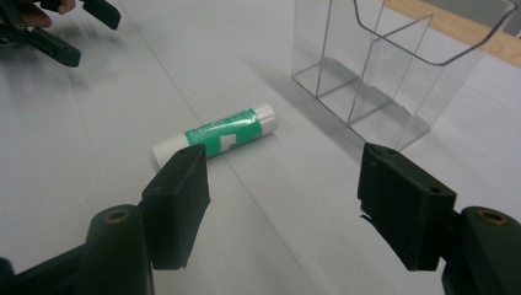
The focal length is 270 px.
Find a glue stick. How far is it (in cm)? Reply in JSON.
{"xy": [215, 134], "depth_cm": 20.1}
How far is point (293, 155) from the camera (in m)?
0.214
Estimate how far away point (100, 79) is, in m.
0.288
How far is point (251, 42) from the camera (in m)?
0.319
